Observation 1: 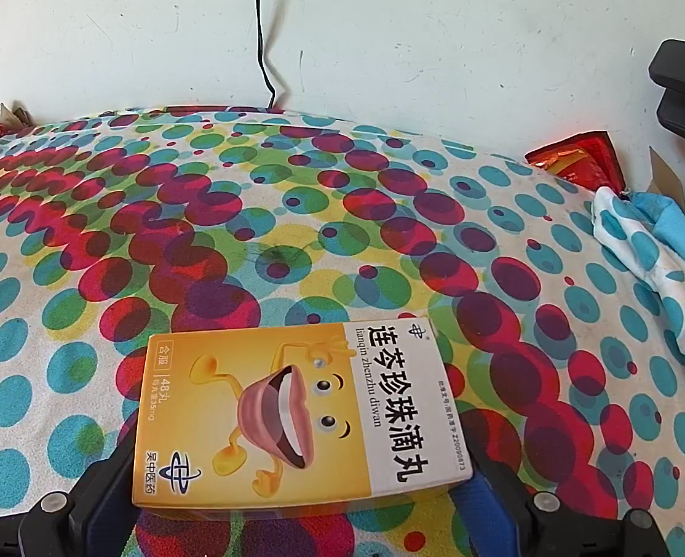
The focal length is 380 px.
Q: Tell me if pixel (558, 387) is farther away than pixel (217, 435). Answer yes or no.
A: yes
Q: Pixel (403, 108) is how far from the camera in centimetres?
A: The camera is 27 cm from pixel (403, 108).
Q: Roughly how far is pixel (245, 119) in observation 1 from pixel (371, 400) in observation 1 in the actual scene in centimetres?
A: 24 cm or so.
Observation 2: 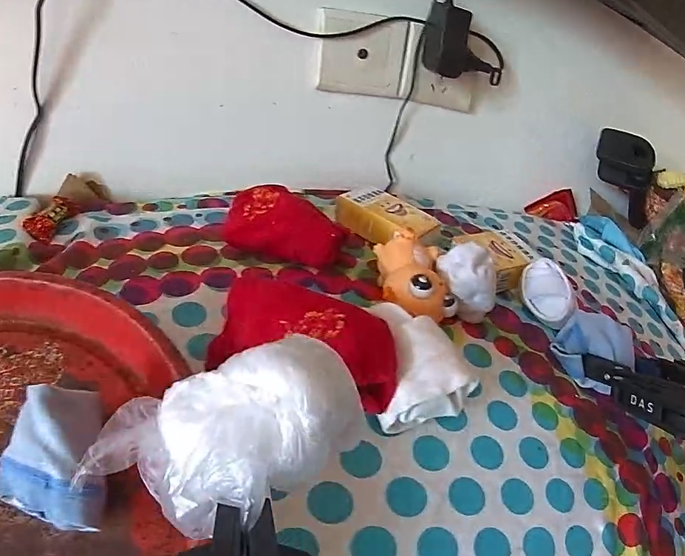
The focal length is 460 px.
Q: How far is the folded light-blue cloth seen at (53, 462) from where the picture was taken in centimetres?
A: Depth: 15 cm.
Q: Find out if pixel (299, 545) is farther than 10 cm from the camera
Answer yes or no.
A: yes
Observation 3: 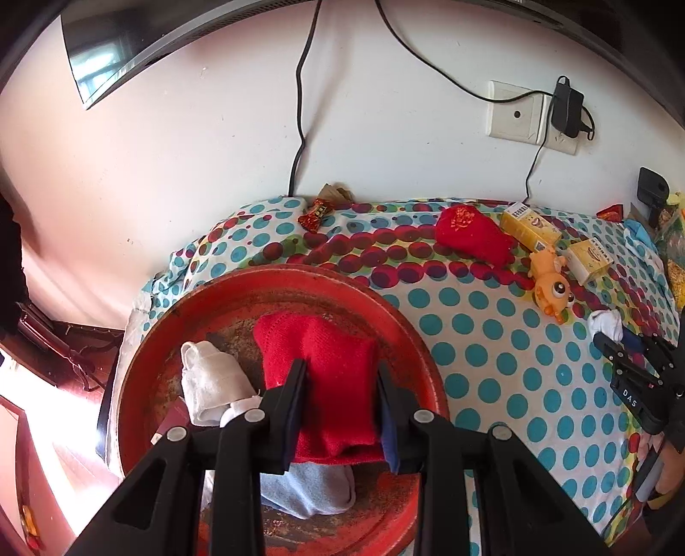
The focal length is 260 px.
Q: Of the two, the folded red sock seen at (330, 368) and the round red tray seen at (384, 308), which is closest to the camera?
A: The folded red sock, I think.
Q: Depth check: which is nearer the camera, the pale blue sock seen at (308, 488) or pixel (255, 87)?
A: The pale blue sock seen at (308, 488) is in front.
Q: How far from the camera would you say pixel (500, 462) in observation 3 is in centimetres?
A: Around 5 cm.
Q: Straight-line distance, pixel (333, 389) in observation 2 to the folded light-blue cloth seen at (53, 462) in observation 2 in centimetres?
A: 13 cm
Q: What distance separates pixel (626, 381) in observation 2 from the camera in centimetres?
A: 26 cm or so.
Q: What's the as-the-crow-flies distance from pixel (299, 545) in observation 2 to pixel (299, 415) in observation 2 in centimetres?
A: Straight line: 12 cm.
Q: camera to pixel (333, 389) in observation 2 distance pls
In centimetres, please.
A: About 12 cm.
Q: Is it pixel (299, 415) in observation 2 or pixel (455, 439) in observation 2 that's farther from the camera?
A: Pixel (455, 439) in observation 2 is more distant.
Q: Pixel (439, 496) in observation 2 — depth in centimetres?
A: That's 23 cm.
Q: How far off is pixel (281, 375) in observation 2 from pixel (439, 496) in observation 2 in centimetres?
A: I'd say 16 cm.
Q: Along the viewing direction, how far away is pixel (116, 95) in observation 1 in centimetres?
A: It's 28 cm away.
